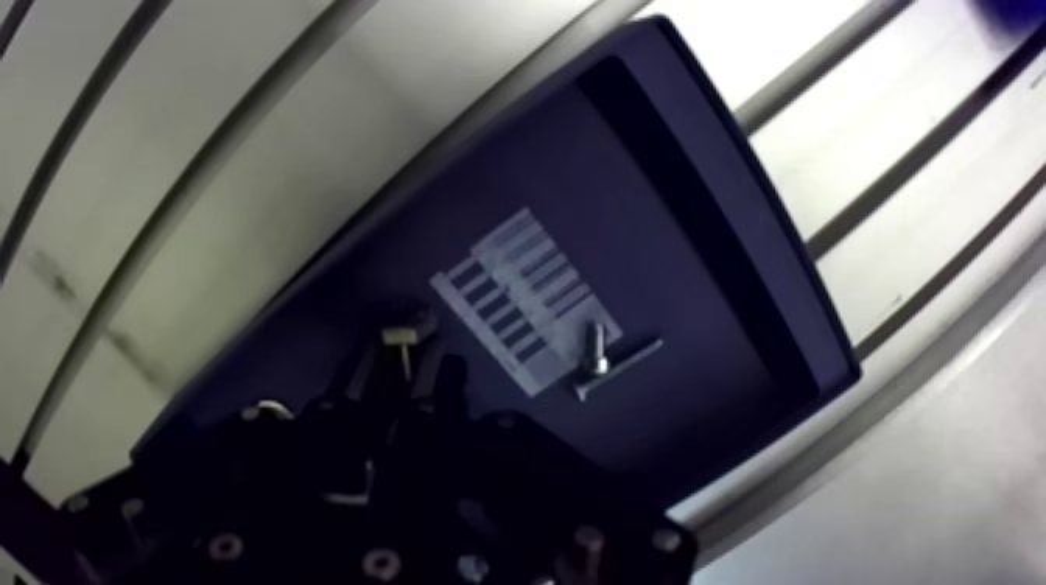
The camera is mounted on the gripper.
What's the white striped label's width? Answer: 4.9 centimeters.
